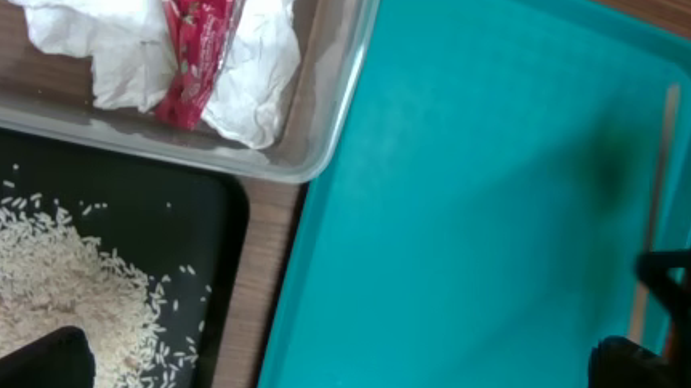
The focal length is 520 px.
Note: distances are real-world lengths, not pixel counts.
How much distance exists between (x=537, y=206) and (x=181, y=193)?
0.252 metres

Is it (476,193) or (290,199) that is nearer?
(290,199)

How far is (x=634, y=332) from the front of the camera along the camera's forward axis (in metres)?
0.418

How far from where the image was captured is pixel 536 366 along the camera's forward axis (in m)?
0.402

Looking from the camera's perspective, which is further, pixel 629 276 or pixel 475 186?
pixel 629 276

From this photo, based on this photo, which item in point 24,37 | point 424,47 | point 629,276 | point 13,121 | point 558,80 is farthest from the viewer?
point 629,276

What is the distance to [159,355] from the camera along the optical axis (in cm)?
33.2

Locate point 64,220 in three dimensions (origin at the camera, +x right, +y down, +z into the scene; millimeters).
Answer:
(-168, 16, 310)

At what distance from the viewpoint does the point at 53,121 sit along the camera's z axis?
22.4 centimetres

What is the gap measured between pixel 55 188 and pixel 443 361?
0.930 ft

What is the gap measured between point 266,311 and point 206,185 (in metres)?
0.094

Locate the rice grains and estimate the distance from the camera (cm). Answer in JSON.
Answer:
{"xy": [7, 316], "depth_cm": 30.6}

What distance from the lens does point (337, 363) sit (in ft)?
1.192

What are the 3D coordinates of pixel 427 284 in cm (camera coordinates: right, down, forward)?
(5.8, 6.4, 37.2)

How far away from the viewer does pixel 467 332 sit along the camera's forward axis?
38.4cm

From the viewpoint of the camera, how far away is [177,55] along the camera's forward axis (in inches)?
10.95

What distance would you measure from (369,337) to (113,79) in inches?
9.23

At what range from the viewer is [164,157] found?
0.792ft

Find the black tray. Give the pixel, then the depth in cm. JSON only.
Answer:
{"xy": [206, 226], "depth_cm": 33.1}
